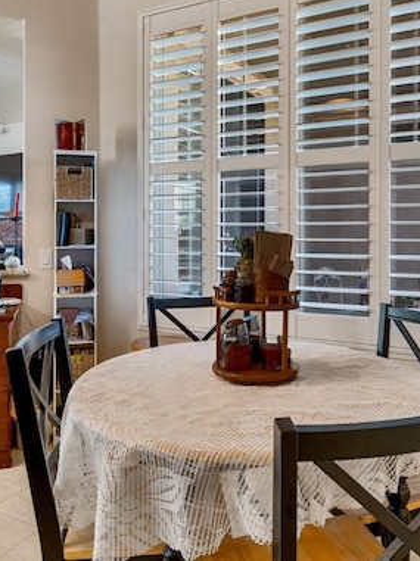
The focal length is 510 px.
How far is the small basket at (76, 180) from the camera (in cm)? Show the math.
Edges: (55, 182), (94, 182)
Real size ≈ 23.9 cm
Size in pixels = 94 - 55 = 39 px
Distance from the camera = focal length · real size / size in pixels = 510 · 23.9 / 39 = 312.5 cm
